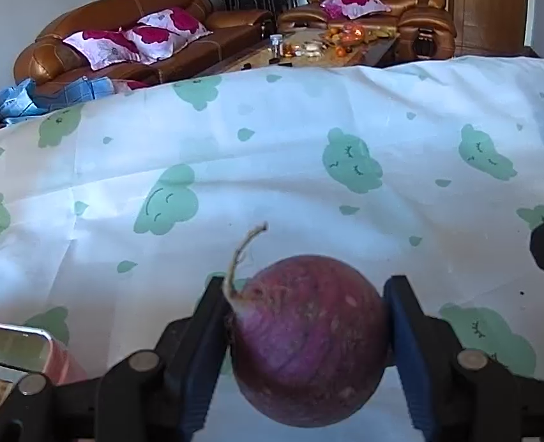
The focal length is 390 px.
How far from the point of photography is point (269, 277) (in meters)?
0.104

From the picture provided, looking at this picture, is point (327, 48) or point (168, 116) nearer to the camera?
point (168, 116)

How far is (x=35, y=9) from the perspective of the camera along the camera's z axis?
203.6 centimetres

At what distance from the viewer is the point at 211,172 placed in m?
0.297

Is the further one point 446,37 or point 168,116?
point 446,37

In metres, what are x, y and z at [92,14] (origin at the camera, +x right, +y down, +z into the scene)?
(-1.311, -1.409, 2.271)

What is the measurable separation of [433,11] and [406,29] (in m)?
0.442

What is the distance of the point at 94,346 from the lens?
0.621ft

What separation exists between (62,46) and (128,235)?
2358 mm

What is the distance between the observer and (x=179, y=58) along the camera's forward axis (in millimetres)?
2292

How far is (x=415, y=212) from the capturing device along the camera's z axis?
250 mm

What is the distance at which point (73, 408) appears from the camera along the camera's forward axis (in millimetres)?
71

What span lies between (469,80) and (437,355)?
13.02 inches

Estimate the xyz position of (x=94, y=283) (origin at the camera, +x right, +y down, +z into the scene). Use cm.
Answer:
(-11.3, 4.1, 23.0)

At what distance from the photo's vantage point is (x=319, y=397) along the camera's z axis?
0.089m

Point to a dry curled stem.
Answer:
(235, 262)

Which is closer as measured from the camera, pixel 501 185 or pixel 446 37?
pixel 501 185

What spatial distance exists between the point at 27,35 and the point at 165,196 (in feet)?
8.753
